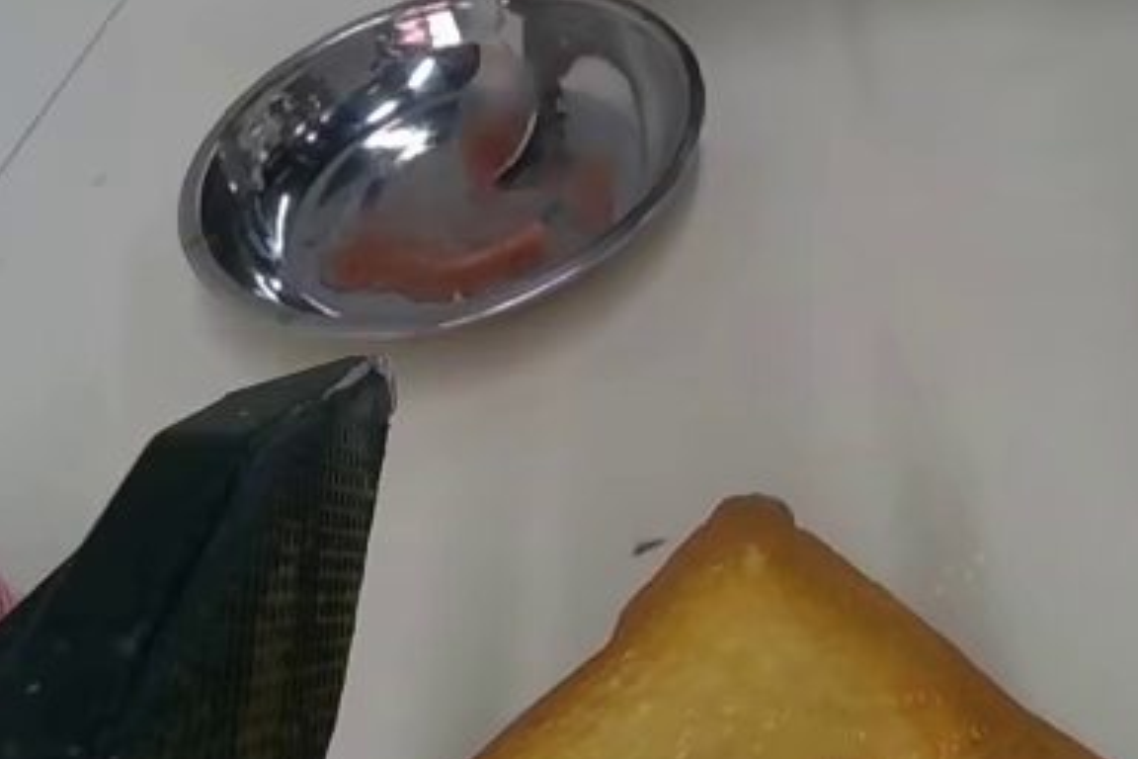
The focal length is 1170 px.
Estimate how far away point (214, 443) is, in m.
0.07
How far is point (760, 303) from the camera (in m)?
0.27
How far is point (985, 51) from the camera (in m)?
0.33
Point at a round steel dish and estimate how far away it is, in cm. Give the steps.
Pixel: (333, 200)
Opposite edges: (186, 247), (698, 77)
Size in pixels = √((698 - 186)² + (247 - 77)²) = 539 px
True size ≈ 13.5 cm
Depth = focal length · true size / size in pixels = 1170 · 13.5 / 539 = 29.3 cm
